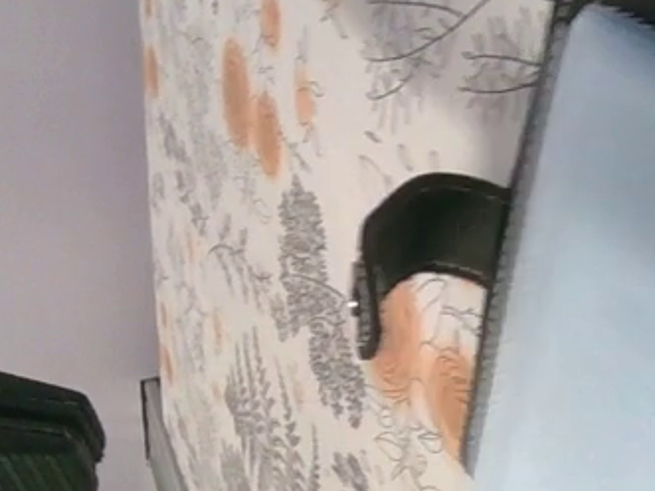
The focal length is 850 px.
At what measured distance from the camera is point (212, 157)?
1.259 feet

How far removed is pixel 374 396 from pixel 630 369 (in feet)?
0.435

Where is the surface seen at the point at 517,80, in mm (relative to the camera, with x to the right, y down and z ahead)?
(34, -29, 153)

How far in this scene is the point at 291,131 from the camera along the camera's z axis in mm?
277

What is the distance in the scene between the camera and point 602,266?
0.370 ft

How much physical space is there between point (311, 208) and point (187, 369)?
28.3 cm

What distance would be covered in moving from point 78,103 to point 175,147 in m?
0.149

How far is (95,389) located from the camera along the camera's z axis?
0.705 metres

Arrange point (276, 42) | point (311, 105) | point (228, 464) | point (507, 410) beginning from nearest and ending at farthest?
point (507, 410)
point (311, 105)
point (276, 42)
point (228, 464)

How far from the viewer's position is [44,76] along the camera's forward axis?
0.568 meters

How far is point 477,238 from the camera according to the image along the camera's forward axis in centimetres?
16.1

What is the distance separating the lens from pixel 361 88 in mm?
220

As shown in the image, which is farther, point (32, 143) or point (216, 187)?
point (32, 143)

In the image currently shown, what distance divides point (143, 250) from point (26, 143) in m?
0.113

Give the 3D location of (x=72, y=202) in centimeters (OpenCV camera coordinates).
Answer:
(-17.5, -2.8, 61.7)

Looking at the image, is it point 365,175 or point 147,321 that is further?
point 147,321

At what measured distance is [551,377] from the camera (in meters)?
0.125

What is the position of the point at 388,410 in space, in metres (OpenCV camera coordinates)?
(0.017, 0.045, 0.226)

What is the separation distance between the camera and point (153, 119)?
51.5cm

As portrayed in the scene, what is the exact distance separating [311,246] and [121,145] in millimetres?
365

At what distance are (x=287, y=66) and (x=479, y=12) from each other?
120 mm

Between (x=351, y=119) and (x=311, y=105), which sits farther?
(x=311, y=105)

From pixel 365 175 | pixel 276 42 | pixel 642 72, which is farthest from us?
pixel 276 42
